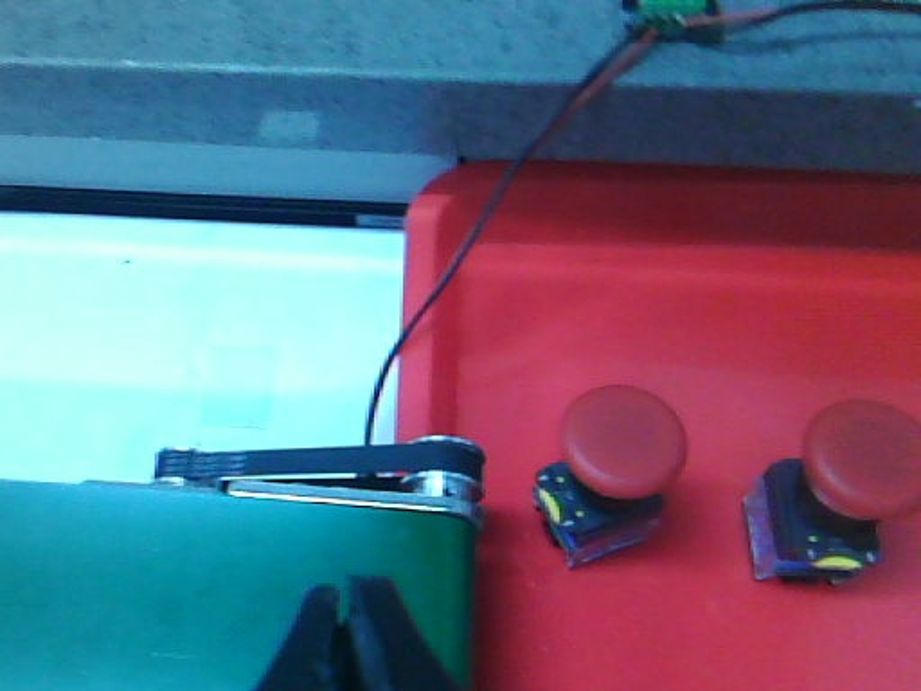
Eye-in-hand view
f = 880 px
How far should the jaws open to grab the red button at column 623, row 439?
~36 millimeters
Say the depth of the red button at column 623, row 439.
~268 millimeters
